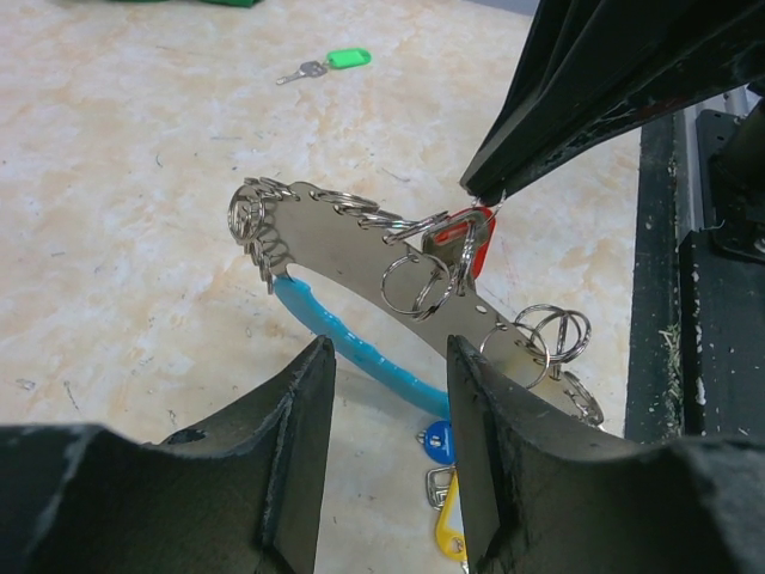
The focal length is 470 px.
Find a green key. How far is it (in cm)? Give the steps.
Pixel: (356, 56)
Opposite edges: (326, 61), (370, 55)
Size in pixels = √((370 - 326)² + (61 - 55)²) = 44 px
Real size ≈ 4.6 cm
Distance from the camera = focal length × real size / size in pixels = 470 × 4.6 / 44 = 49.1 cm
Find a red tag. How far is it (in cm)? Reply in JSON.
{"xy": [452, 233], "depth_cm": 14.9}
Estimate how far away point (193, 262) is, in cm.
30.2
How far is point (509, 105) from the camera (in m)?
0.150
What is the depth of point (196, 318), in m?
0.277
